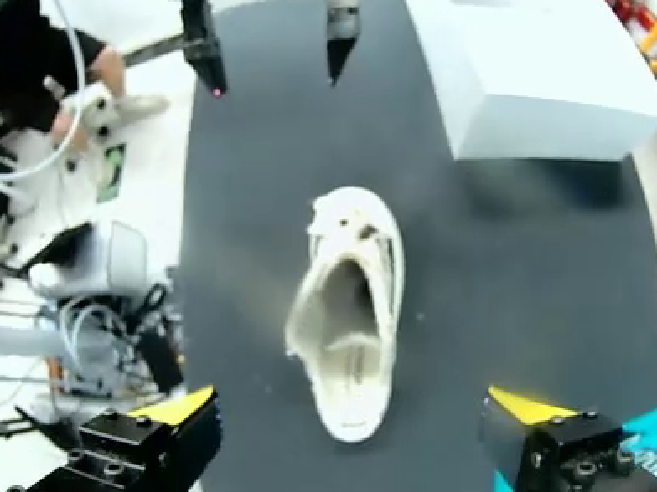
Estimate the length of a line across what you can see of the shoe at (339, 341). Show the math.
Physical size ≈ 25.8 cm
Edges: (329, 432), (358, 188)
Apparent size = √((358 − 329)² + (432 − 188)²) = 246 px
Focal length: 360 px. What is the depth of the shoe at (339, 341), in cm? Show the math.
Distance from the camera = focal length × physical size / apparent size = 360 × 25.8 / 246 = 37.8 cm
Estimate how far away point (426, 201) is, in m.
0.42
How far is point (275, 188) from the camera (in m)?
0.43
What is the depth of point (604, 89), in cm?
41.5
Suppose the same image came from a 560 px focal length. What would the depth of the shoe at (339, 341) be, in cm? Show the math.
Distance from the camera = focal length × physical size / apparent size = 560 × 25.8 / 246 = 58.7 cm
